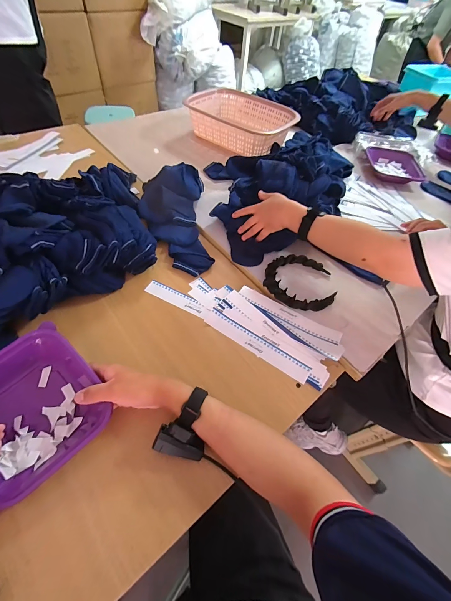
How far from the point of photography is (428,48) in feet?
6.248

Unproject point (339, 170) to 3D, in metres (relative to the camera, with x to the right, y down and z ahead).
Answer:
(0.356, -0.407, 0.857)

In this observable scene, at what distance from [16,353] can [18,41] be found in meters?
1.337

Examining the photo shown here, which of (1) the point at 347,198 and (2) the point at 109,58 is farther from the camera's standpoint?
(2) the point at 109,58

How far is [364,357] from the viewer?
51.8cm

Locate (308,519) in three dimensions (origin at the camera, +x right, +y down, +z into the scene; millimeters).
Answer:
(96, 255, 318)

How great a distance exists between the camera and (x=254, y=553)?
468 millimetres

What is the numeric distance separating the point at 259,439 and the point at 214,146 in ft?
3.178

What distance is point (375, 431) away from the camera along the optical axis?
0.883 m

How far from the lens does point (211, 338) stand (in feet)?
1.718

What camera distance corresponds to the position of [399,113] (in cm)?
114.9

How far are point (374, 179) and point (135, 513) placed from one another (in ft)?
3.497

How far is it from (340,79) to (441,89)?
0.496 metres

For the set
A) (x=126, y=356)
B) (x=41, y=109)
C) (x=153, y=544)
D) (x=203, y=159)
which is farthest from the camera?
(x=41, y=109)

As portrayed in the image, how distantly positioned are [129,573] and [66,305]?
418 millimetres

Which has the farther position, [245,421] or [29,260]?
[29,260]

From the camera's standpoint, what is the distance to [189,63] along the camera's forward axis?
2.061 m

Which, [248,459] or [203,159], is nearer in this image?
[248,459]

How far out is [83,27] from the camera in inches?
69.38

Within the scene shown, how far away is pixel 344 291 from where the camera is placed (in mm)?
603

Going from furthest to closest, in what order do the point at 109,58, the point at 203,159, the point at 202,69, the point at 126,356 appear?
the point at 202,69, the point at 109,58, the point at 203,159, the point at 126,356

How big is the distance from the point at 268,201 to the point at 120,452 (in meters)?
0.546

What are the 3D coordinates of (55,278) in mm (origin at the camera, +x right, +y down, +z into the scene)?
(-287, -37, 462)
